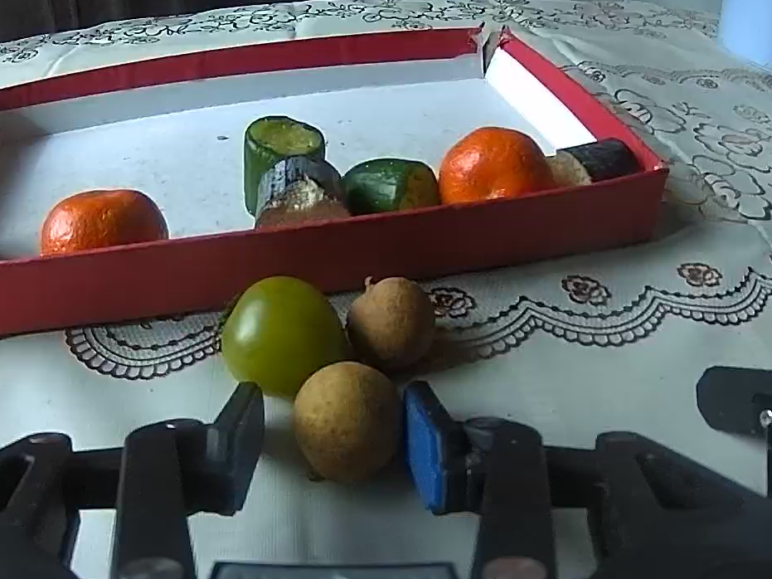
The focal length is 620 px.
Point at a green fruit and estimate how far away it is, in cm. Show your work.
Position in the image: (279, 333)
Edges: (231, 371), (328, 301)
Span in pixels = √((328 - 231)² + (371 - 301)²) = 120 px
Physical span ≈ 3.3 cm
Distance = focal length × physical span / span in pixels = 620 × 3.3 / 120 = 17.1 cm
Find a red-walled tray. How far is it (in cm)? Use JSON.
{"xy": [12, 153], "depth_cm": 31.5}
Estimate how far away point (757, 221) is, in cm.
24.1
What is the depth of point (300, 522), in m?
0.14
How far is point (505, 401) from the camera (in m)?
0.17
